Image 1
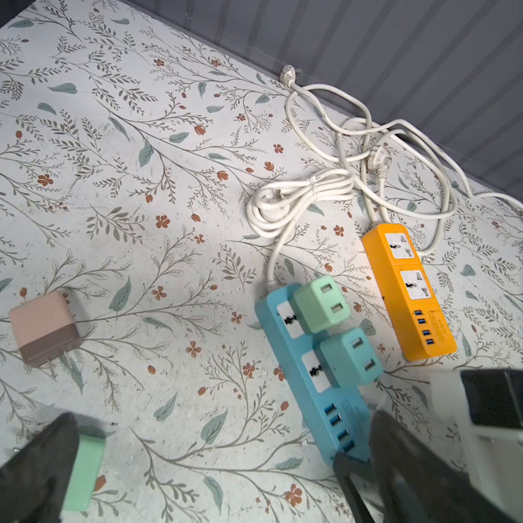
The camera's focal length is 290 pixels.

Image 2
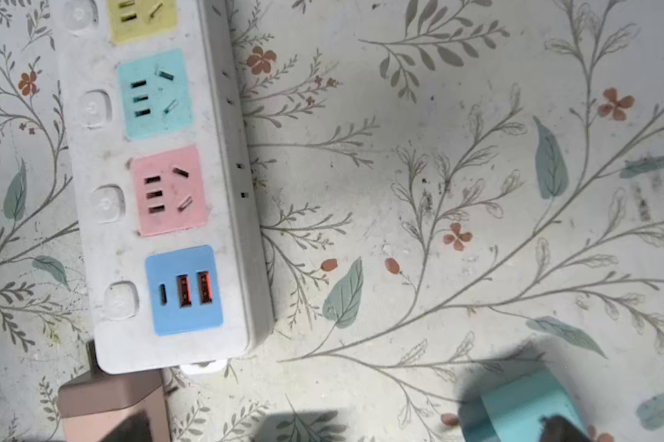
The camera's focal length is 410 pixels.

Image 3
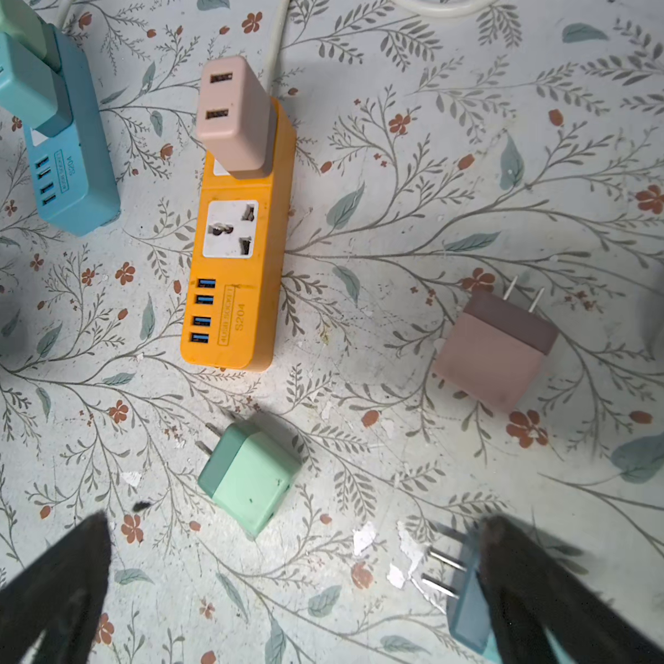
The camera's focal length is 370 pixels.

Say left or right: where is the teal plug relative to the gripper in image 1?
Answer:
Right
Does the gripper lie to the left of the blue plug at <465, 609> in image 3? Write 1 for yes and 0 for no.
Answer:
1
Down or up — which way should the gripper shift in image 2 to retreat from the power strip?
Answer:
Down
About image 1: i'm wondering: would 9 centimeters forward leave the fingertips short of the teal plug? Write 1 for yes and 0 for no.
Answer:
1
